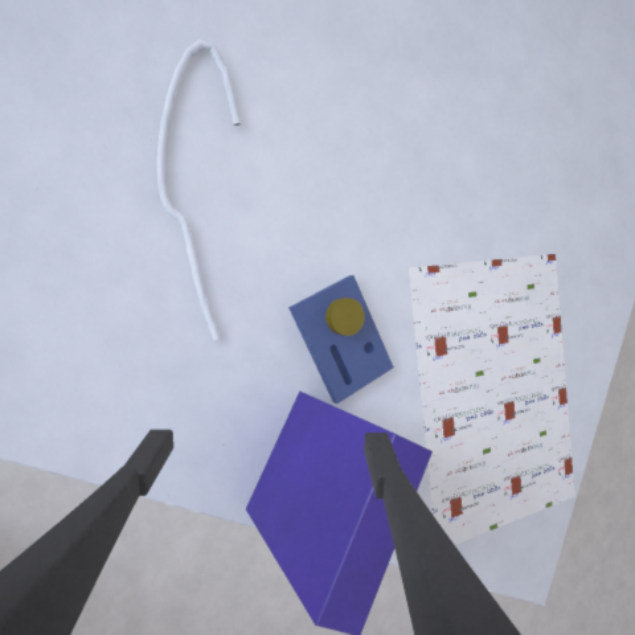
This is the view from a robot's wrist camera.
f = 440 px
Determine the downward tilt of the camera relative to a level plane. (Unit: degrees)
around 66 degrees
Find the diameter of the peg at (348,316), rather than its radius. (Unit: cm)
around 3 centimeters
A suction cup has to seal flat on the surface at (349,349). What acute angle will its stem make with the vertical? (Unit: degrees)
around 0 degrees
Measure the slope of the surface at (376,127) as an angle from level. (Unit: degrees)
around 0 degrees
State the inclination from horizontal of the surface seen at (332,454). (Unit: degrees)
around 90 degrees
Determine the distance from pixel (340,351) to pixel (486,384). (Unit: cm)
around 19 centimeters
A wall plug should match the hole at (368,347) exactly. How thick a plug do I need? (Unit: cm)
around 1 centimeter
